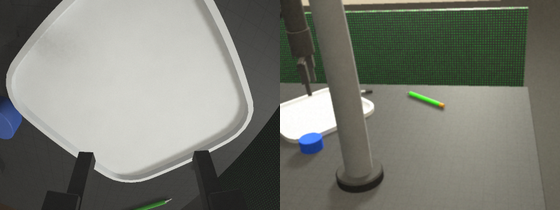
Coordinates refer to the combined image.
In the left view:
(1) quick q: the cylinder @ (2, 117) under 10 in from the cam? (Y/N)
Solution: Y
(2) Range to the pen @ (152, 205)? [inches] Use a full sentence.
Solution: The photo places the pen @ (152, 205) at a depth of 13.0 in.
(3) Could you check which is nearer to the camera, the spot at (226, 12) or the spot at (192, 121)? Use a full sentence.
Solution: The spot at (226, 12) and the spot at (192, 121) differ in depth, and the closer of them is the spot at (226, 12).
(4) 3 in — is the tray @ (133, 83) closer than that to the camera? (Y/N)
Solution: N
